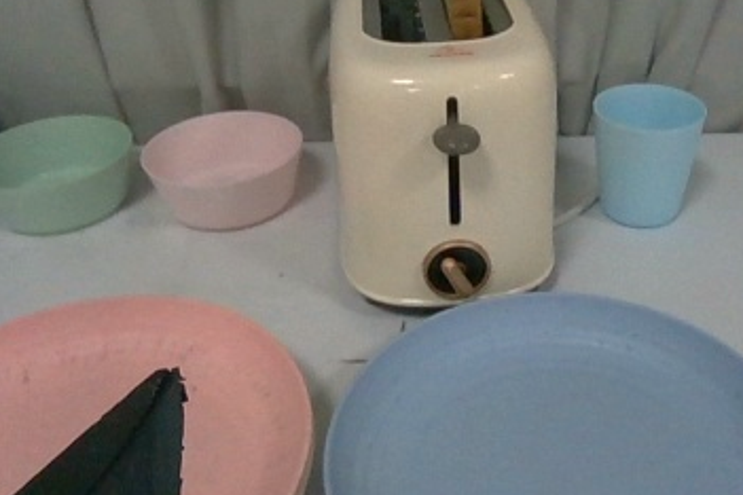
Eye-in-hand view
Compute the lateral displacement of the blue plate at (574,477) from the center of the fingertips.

right 6.4 cm

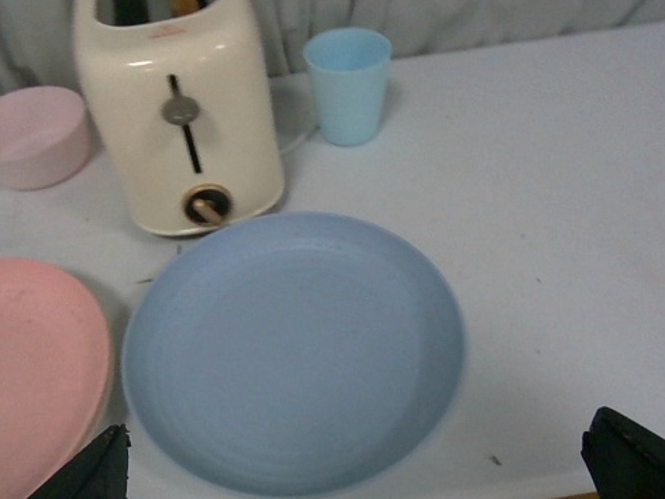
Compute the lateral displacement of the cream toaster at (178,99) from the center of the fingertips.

left 8.1 cm

